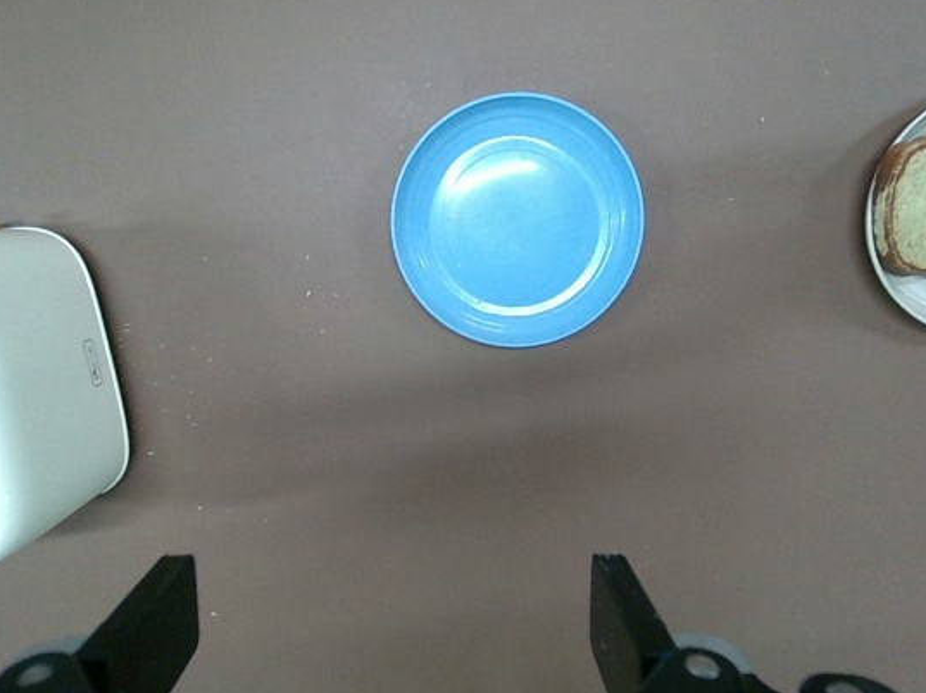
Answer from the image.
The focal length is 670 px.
<question>For the gripper to line up with the blue plate seen at (519, 200), what vertical move in the gripper's own frame is needed (mm)?</question>
<answer>Moving 121 mm up aligns it.</answer>
<question>How far does the hand need to go straight ahead to be even with the blue plate seen at (519, 200) (mm)?</question>
<answer>That'd be 385 mm.</answer>
<question>What's the fingertip-to-target distance if the target is the toaster seen at (2, 399) (mm)?</question>
<answer>Close to 370 mm.</answer>
<question>How far left or right of the fingertips is the blue plate seen at (519, 200) (mm)?</question>
<answer>That's 75 mm right.</answer>
